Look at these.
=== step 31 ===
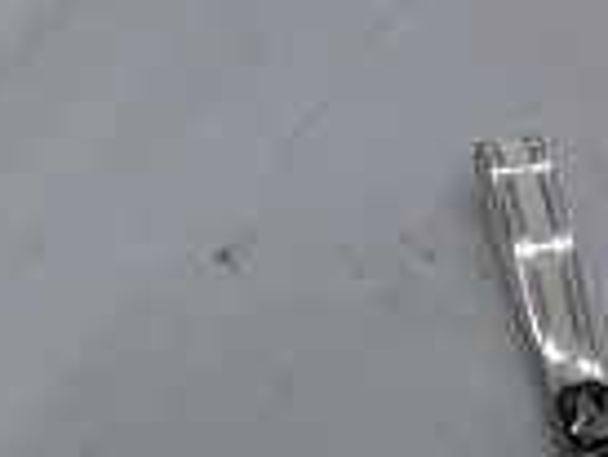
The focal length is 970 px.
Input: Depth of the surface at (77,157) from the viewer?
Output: about 30.3 centimeters
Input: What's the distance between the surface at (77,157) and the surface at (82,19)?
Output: about 6.0 centimeters
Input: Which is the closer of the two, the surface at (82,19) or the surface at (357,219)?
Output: the surface at (357,219)
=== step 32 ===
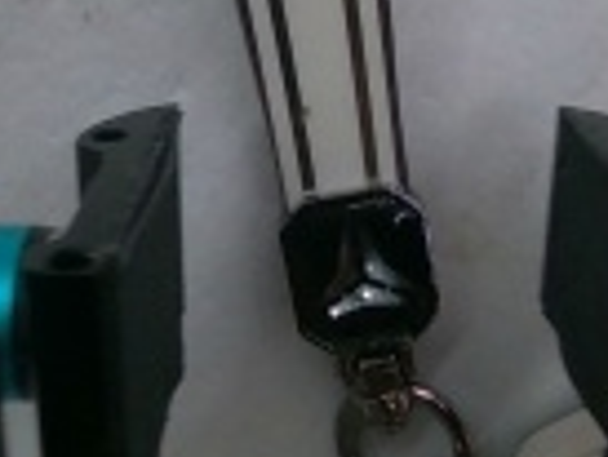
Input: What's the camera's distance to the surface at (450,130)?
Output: about 11.2 centimeters
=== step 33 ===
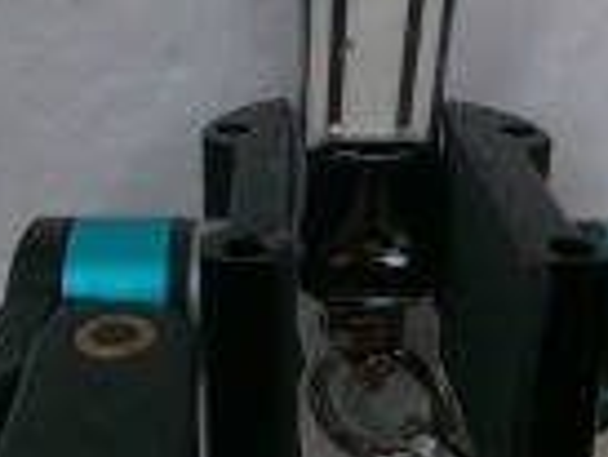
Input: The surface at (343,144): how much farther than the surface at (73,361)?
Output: about 2.2 centimeters
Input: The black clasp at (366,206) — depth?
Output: about 8.9 centimeters
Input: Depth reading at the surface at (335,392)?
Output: about 10.1 centimeters
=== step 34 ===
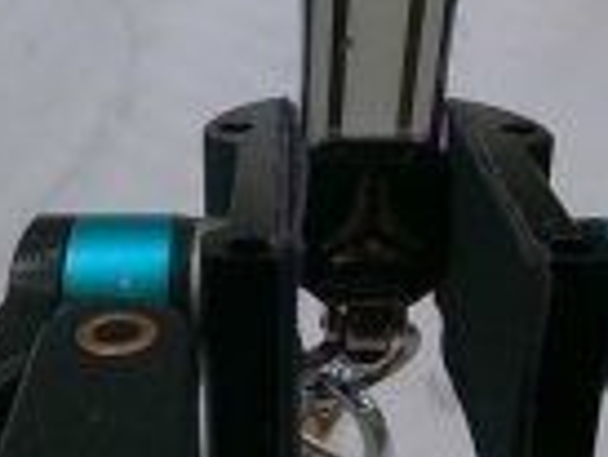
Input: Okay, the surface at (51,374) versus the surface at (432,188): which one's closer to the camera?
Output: the surface at (51,374)
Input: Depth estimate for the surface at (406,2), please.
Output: about 8.2 centimeters
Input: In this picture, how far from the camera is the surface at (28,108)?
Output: about 22.4 centimeters
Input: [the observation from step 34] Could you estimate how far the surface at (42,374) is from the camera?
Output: about 6.5 centimeters
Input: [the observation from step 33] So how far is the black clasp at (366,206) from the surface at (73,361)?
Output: about 3.3 centimeters
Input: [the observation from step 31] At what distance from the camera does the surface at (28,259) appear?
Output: about 28.6 centimeters
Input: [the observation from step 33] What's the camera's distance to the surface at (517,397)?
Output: about 7.5 centimeters
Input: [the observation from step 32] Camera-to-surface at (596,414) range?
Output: about 8.8 centimeters
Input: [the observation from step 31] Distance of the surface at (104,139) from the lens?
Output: about 30.6 centimeters
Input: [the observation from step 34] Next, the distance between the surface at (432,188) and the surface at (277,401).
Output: about 2.4 centimeters
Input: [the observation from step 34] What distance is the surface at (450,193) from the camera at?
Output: about 8.9 centimeters
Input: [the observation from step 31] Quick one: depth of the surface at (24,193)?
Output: about 29.7 centimeters
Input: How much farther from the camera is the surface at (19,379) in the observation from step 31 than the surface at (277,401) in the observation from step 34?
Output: 18.7 centimeters
